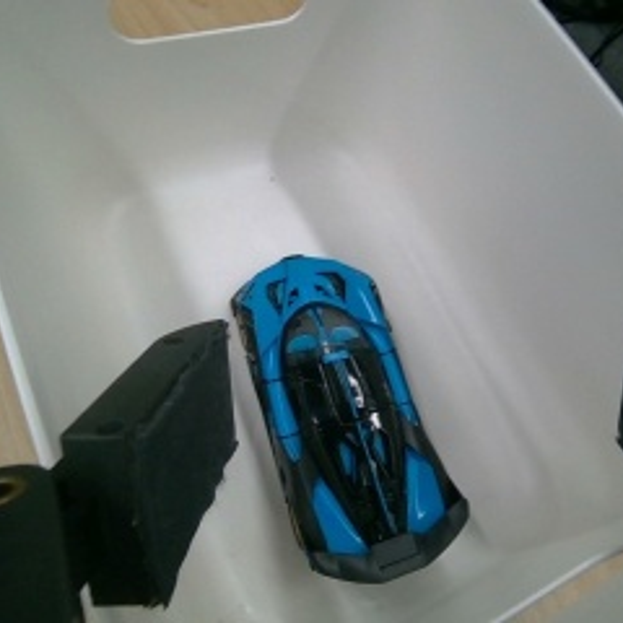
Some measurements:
If only the left half of the picture were blacked out, would the bin located at (559, 170) be mostly blacked out too?
(A) yes (B) no
(B) no
Sliding the bin located at (559, 170) straight sideways out of the frame, which way is the longer trip, right or left?
(A) right (B) left
(B) left
